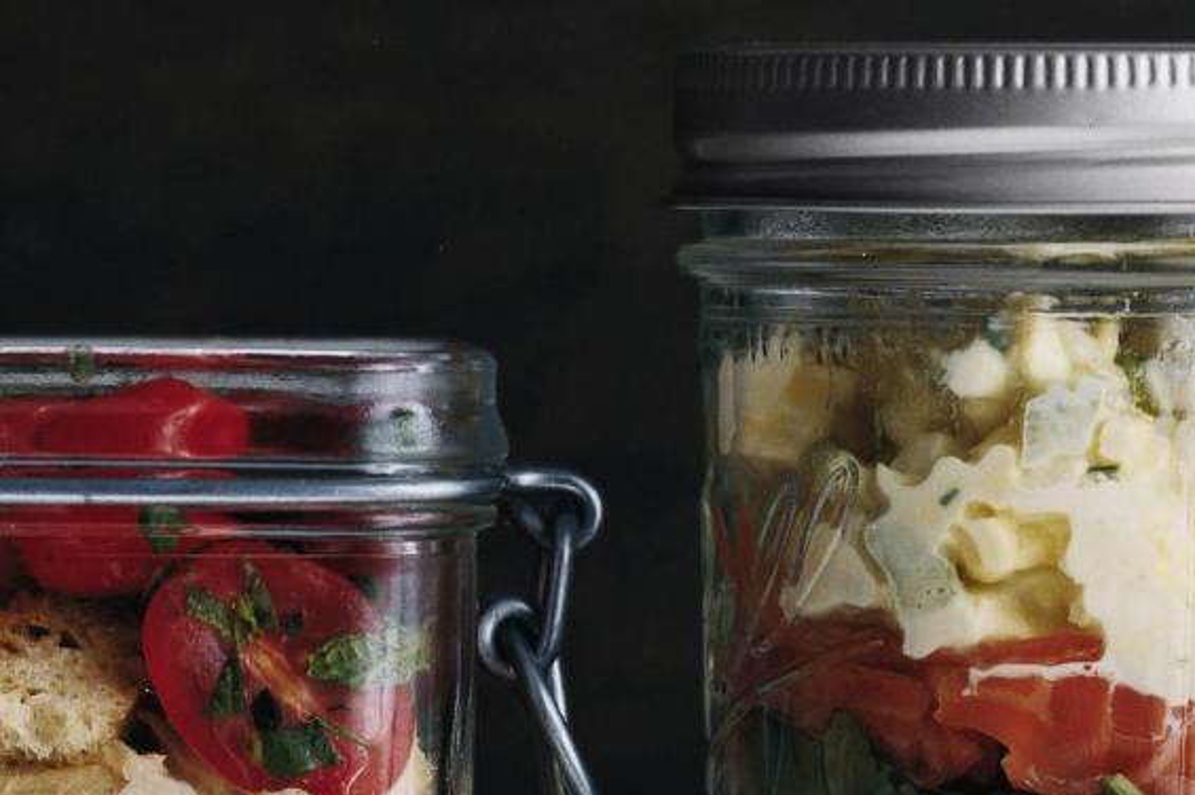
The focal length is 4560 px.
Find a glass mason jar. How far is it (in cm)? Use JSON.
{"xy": [1094, 633], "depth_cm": 48.5}
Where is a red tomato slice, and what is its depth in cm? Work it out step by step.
Location: (269, 679)
Opposite edges: (170, 576), (388, 785)
Span in pixels = √((388 − 170)² + (785 − 576)²) = 302 px
Actual span ≈ 3.2 cm
Depth = focal length × actual span ÷ span in pixels = 4560 × 3.2 ÷ 302 = 48.3 cm
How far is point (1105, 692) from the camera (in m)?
0.485
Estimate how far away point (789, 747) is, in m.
0.502
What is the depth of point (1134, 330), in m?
0.487
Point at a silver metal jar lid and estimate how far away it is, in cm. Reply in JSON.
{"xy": [1096, 127], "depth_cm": 47.8}
